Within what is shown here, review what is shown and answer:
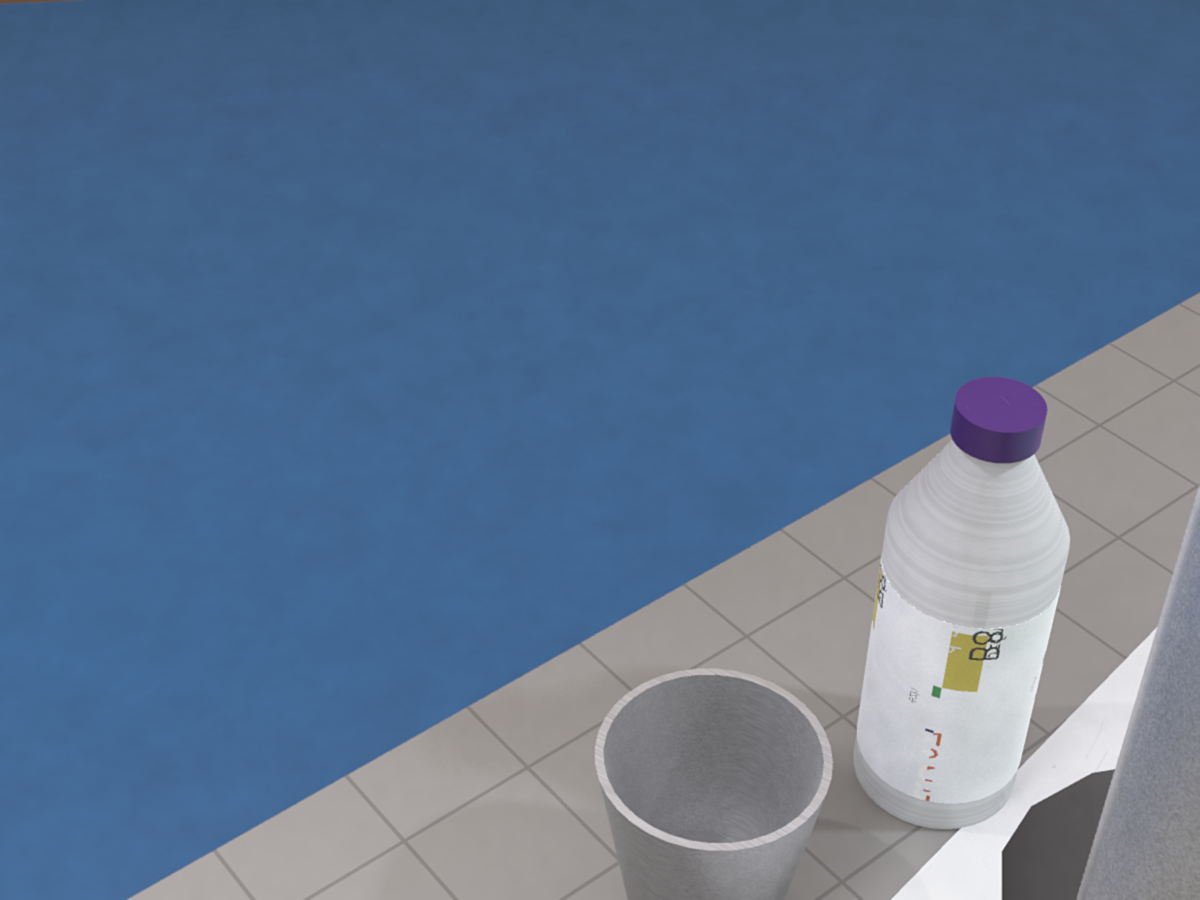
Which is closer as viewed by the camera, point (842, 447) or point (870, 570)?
point (870, 570)

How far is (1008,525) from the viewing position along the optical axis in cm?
59.2

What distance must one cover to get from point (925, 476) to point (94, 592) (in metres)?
1.22

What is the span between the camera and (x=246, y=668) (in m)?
1.59

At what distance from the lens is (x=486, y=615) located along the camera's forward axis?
1646mm

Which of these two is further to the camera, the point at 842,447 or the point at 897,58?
the point at 897,58

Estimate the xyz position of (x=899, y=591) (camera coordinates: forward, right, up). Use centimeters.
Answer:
(61.9, 10.4, -4.9)

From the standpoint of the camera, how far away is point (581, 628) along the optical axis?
5.360 ft

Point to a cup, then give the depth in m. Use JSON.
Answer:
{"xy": [711, 785], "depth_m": 0.659}

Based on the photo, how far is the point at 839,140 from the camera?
2.33m

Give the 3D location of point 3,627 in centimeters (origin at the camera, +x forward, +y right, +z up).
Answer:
(163.1, -54.6, -16.3)

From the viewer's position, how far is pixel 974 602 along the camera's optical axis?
1.968ft

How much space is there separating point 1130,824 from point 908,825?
324 mm

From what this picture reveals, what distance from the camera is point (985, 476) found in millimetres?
588

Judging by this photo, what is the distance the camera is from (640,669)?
29.16 inches

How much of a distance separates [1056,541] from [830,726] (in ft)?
0.50

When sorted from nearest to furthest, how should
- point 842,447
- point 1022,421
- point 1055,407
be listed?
point 1022,421 < point 1055,407 < point 842,447

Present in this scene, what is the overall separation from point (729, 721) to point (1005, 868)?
7.83 inches
